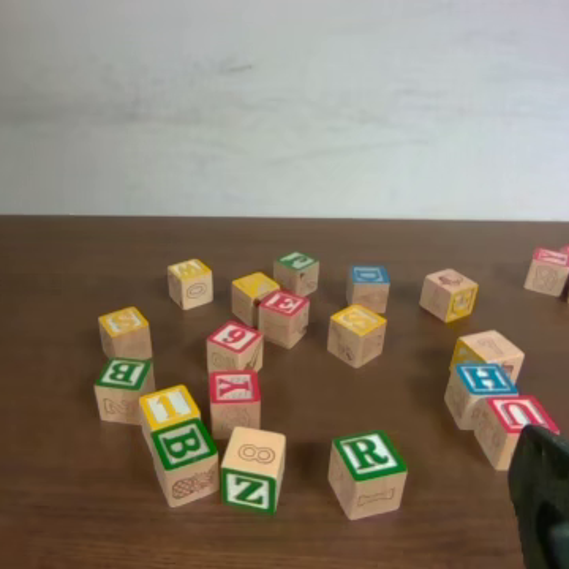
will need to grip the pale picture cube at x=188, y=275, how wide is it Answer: Around 3.8 centimetres
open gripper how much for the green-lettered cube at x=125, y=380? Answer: Around 3.4 centimetres
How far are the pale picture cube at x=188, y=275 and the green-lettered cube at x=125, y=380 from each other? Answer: Around 14.5 centimetres
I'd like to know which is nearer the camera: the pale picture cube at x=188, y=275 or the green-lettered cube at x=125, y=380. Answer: The green-lettered cube
